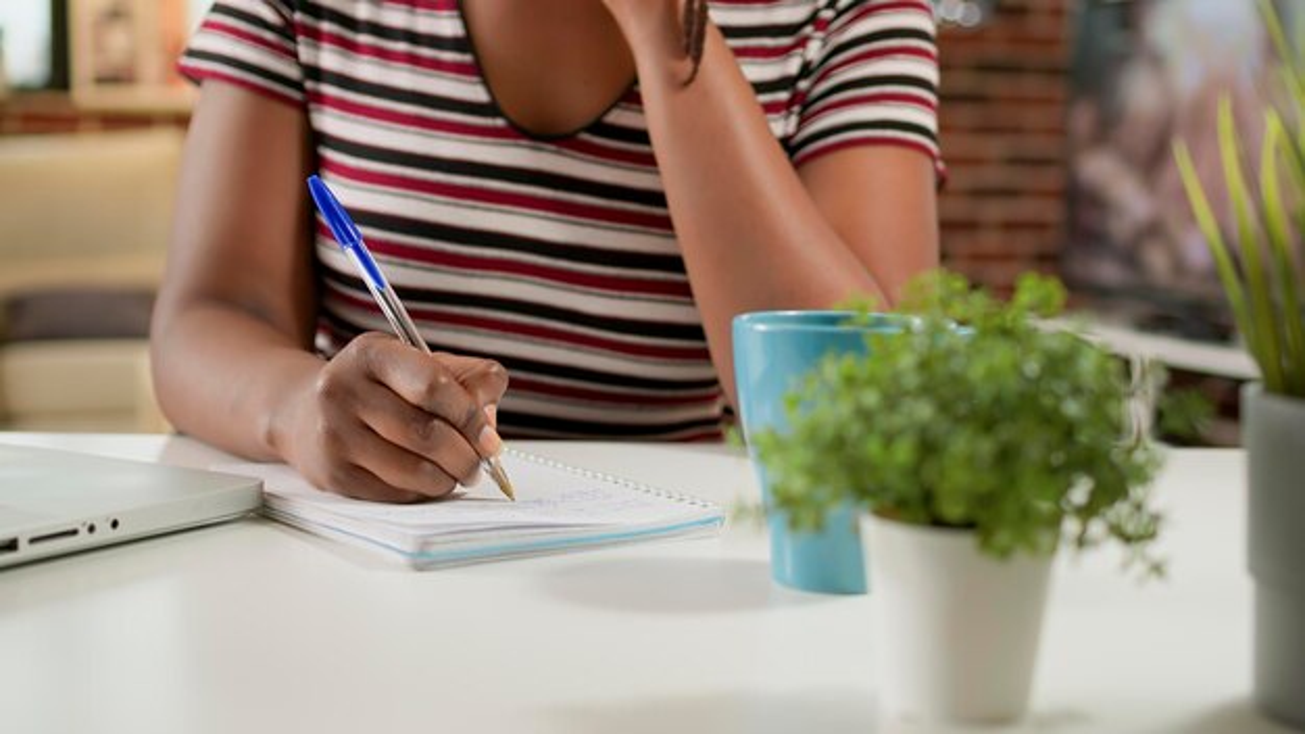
How far away does the blue ceramic mug located at (764, 409) sit from the point where this was shot (millimeters)? 823
What's the camera's distance to the spiral notebook located at (490, 516) (millimeters)? 900
Would a 180 millimetres slot accommodate the potted plant located at (968, 480) widthwise? yes
Jaw opening for the white flower pot located at (951, 624) (millimeters)? 63
